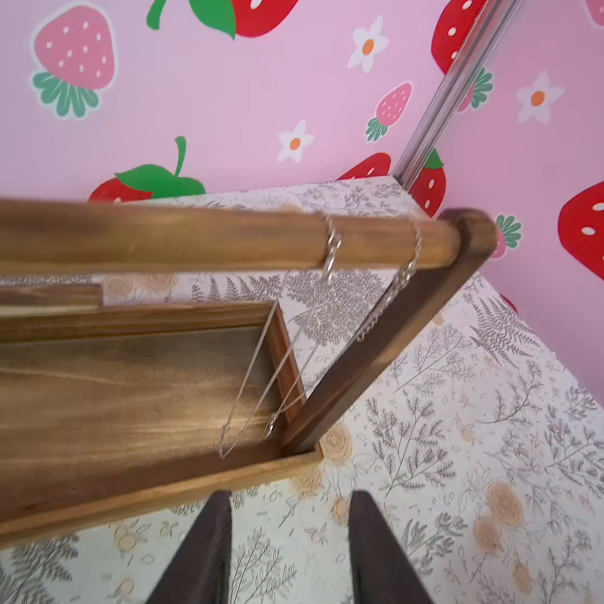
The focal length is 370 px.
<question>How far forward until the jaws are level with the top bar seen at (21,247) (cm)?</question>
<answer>1.6 cm</answer>
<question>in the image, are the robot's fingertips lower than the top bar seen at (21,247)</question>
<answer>yes</answer>
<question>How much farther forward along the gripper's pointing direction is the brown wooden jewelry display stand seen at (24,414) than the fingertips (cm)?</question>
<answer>14.1 cm</answer>
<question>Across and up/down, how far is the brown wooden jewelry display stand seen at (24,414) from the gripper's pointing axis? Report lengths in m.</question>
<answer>0.200 m to the left, then 0.107 m down</answer>
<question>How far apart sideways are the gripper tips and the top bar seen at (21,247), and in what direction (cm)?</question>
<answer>6.3 cm to the left</answer>
